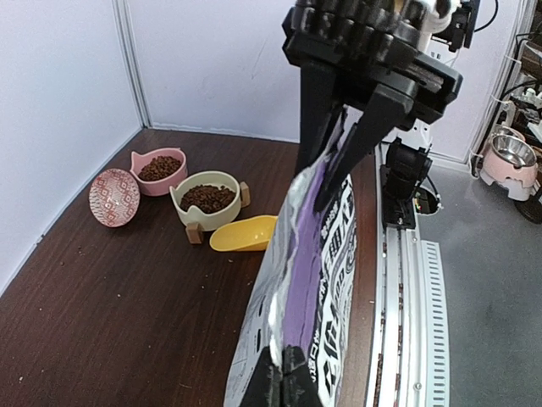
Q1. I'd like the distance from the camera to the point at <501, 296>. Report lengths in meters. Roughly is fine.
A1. 0.40 meters

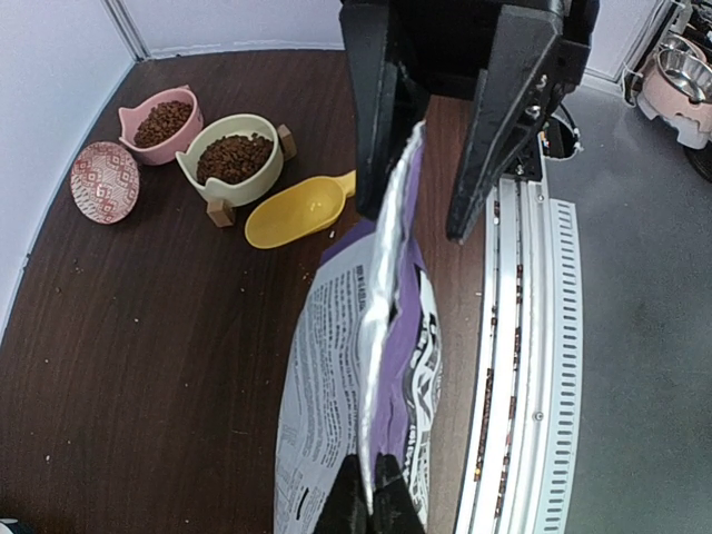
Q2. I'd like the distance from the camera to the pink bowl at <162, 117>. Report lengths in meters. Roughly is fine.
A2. 0.47 meters

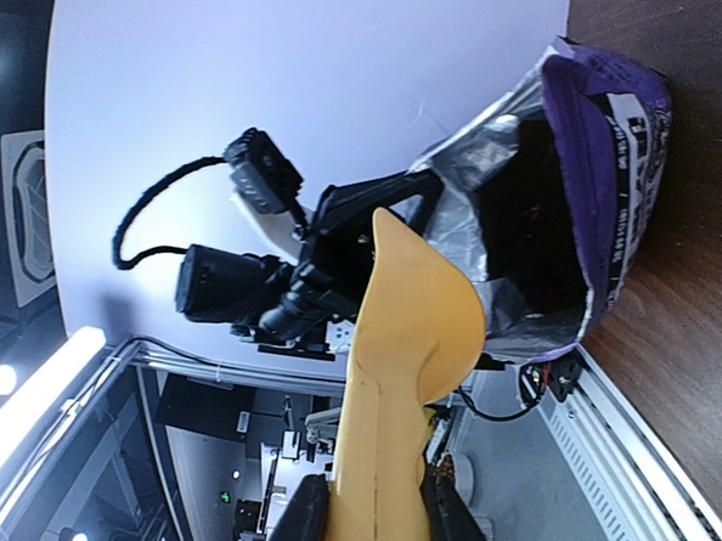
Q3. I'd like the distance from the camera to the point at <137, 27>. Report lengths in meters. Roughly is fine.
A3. 0.56 meters

